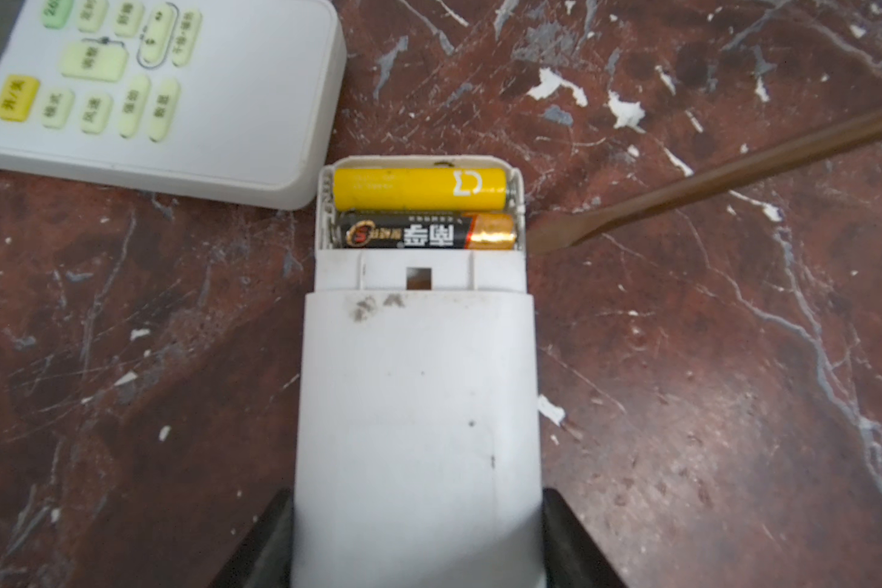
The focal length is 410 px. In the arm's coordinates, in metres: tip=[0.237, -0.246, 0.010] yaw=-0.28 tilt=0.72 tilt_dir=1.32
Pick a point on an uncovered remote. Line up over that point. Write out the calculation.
Uncovered remote: pixel (416, 392)
Spot straight below the gripper: (418, 518)
Error right in the picture ≈ 0.000 m
Error up in the picture ≈ 0.027 m
Picture right, in the arm's axes = (cos(yaw), sin(yaw)) = (cos(-0.28), sin(-0.28)) = (0.961, -0.276)
Picture up, in the arm's axes = (-sin(yaw), cos(yaw)) = (0.276, 0.961)
Move = error right × picture right + error up × picture up = 0.000 × (0.961, -0.276) + 0.027 × (0.276, 0.961) = (0.007, 0.026) m
Target = tip + move = (0.237, -0.246) + (0.007, 0.026) = (0.244, -0.220) m
Distance to move = √(0.007² + 0.026²) = 0.027 m
Lined up already (within 0.02 m)? 0.027 ≥ 0.02, so no
